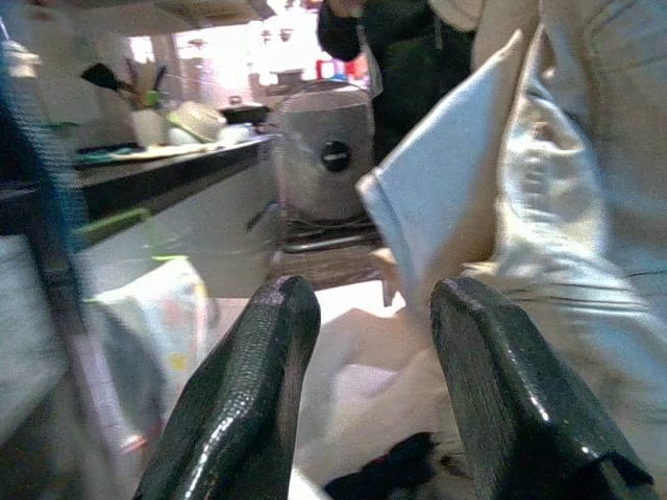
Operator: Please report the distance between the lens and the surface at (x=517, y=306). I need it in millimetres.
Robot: The camera is 75 millimetres from the surface at (x=517, y=306).
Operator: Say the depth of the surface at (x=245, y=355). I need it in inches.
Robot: 2.6 inches, roughly.
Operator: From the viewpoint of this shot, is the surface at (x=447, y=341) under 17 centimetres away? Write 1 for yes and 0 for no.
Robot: 1
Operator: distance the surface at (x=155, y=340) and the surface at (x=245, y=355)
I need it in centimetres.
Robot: Close to 44.8 centimetres.
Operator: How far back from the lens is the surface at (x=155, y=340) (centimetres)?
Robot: About 46.6 centimetres from the camera.
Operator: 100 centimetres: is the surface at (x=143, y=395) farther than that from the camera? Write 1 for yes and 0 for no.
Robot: 0
